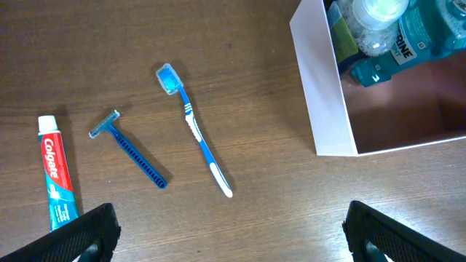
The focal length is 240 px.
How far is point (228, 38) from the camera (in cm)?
32.6
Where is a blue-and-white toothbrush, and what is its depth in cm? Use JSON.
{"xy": [167, 76], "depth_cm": 30.2}
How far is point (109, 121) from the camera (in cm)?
29.4
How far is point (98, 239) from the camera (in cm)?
8.2
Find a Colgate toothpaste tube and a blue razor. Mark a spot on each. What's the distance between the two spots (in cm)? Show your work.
Colgate toothpaste tube: at (62, 201), depth ≈ 28.1 cm
Blue razor: at (105, 126), depth ≈ 29.6 cm
Offset across the image ≈ 10.1 cm
Depth offset = 29.6 − 28.1 = 1.5 cm
Distance = √(offset across the image² + depth offset²) = √(10.1² + 1.5²) = 10.2 cm
